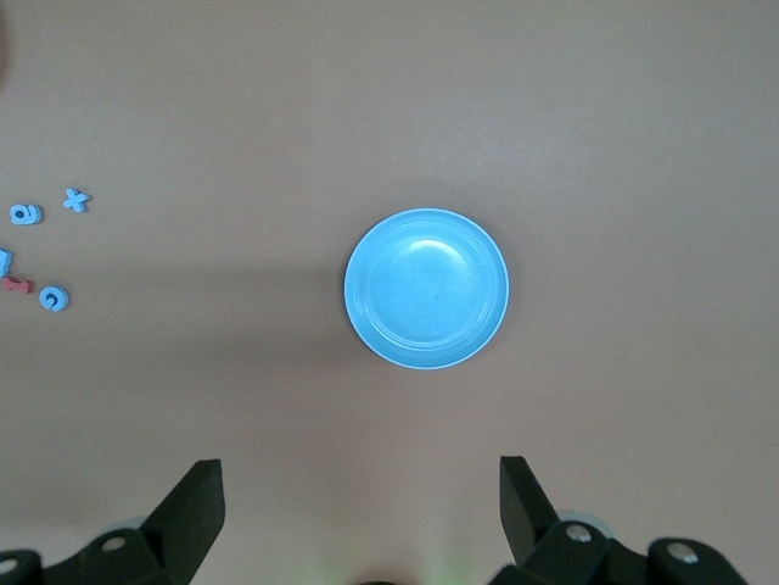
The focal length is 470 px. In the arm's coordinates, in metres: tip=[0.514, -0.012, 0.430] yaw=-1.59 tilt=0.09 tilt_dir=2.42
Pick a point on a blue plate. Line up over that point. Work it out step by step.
Blue plate: at (426, 287)
Where the gripper would land: (399, 279)
Gap right in the picture ≈ 0.034 m
Gap up in the picture ≈ -0.009 m
Picture right, in the arm's axes = (cos(yaw), sin(yaw)) = (cos(-1.59), sin(-1.59)) = (-0.019, -1.000)
Picture up, in the arm's axes = (-sin(yaw), cos(yaw)) = (1.000, -0.019)
Move = gap right * picture right + gap up * picture up = 0.034 * (-0.019, -1.000) + (-0.009) * (1.000, -0.019) = (-0.010, -0.034) m
Goal = tip + move = (0.514, -0.012) + (-0.010, -0.034) = (0.504, -0.046) m
Distance to move = sqrt((-0.010)^2 + (-0.034)^2) = 0.035 m
Already lined up (within 0.02 m)? 0.035 >= 0.02, so no
